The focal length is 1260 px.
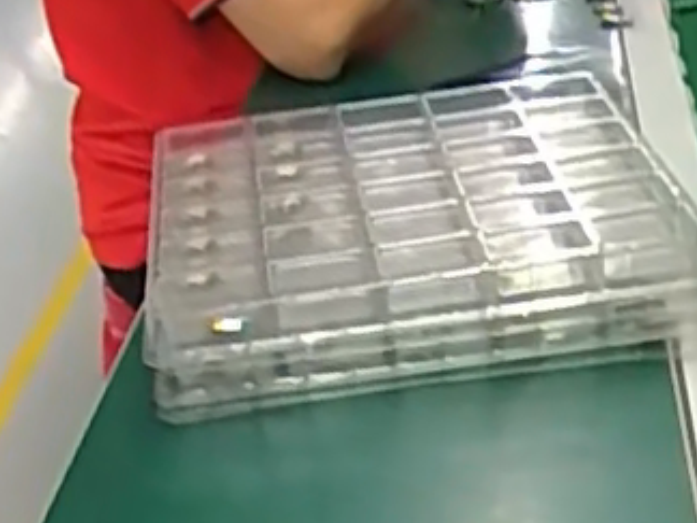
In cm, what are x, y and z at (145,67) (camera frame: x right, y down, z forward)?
(-16.9, -16.1, 104.9)

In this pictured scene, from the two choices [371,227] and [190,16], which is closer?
[371,227]

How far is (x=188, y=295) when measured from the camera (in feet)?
2.159

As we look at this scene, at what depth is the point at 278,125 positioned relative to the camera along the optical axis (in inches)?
31.84

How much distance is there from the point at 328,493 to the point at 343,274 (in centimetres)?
11.3

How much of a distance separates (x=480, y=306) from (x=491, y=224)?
0.084 m

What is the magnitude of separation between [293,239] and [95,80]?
469 millimetres

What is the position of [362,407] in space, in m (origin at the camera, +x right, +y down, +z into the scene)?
(0.007, 0.075, 0.642)

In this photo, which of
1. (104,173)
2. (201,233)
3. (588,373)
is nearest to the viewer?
(588,373)

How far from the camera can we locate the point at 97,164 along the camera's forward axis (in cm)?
113.9

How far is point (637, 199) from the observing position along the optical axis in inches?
27.15

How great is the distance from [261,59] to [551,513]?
0.533 m

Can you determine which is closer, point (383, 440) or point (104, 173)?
point (383, 440)

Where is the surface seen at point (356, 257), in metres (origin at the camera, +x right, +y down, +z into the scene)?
(0.004, -0.002, 0.653)

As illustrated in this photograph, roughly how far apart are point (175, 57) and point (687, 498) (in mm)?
616

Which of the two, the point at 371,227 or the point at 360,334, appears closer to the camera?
the point at 360,334

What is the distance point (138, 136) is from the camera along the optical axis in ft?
3.587

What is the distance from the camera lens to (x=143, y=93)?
1060 mm

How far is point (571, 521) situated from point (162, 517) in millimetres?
184

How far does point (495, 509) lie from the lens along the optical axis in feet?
1.920

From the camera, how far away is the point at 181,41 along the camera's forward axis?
103.0cm

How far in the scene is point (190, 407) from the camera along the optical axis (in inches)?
25.07

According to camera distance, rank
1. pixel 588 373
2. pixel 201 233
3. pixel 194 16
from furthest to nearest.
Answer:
pixel 194 16 → pixel 201 233 → pixel 588 373
